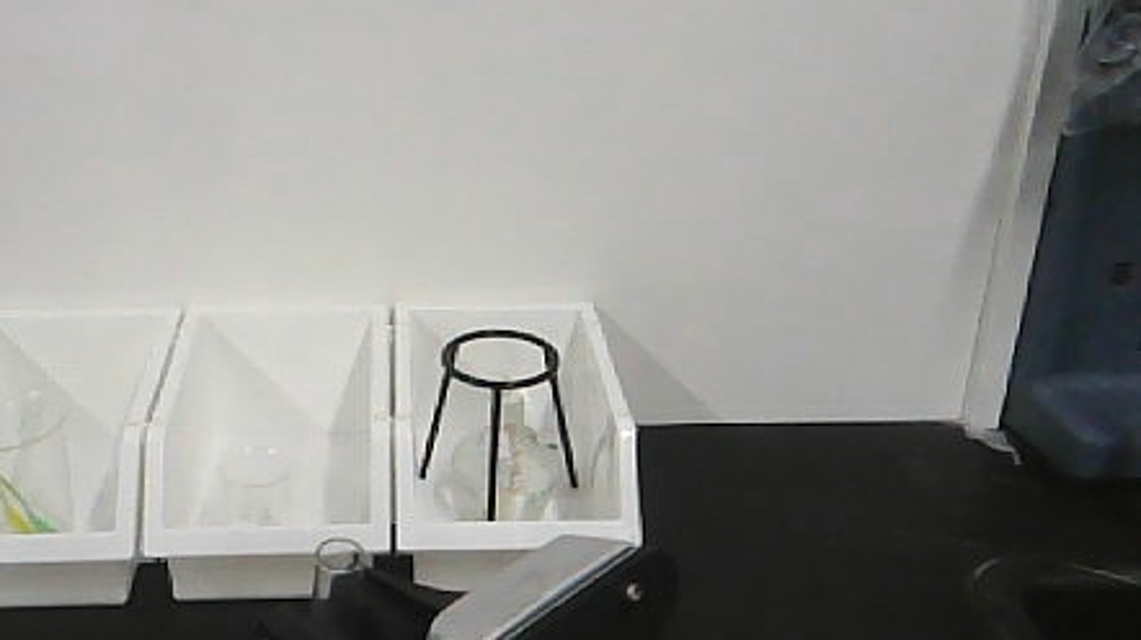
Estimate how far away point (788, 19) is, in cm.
90.5
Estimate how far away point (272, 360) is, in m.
0.982
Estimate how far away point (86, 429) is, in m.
1.001
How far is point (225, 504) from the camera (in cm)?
91.7
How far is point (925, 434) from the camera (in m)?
1.026
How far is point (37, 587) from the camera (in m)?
0.818
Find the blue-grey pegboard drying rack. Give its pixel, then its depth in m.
(1126, 367), 0.994 m
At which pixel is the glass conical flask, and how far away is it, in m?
(527, 481), 0.905 m
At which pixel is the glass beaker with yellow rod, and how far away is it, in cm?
(21, 440), 98.9 cm
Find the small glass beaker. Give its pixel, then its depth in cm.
(256, 478), 94.5 cm
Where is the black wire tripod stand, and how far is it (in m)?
(548, 375), 0.988 m
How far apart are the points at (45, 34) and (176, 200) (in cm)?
14.7
